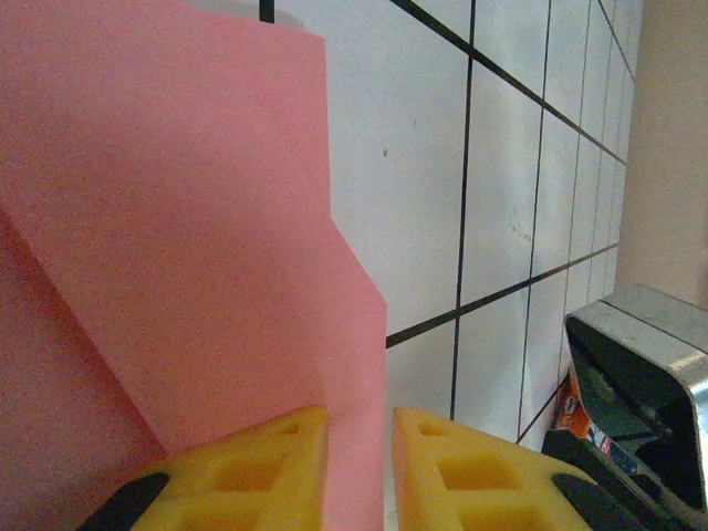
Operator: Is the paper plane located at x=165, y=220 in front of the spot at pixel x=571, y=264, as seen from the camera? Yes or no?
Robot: Yes.
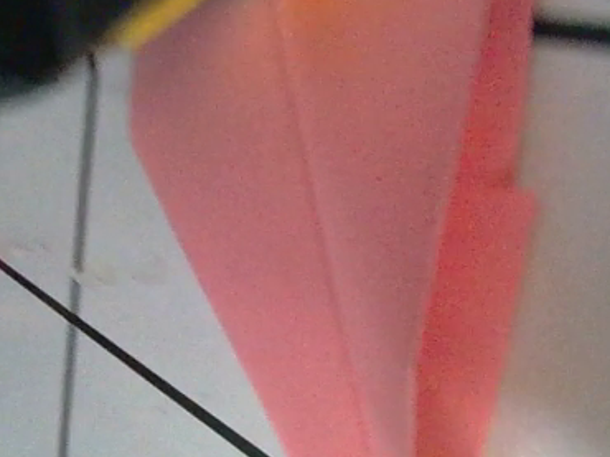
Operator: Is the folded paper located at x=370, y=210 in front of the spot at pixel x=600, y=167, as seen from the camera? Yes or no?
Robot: No.
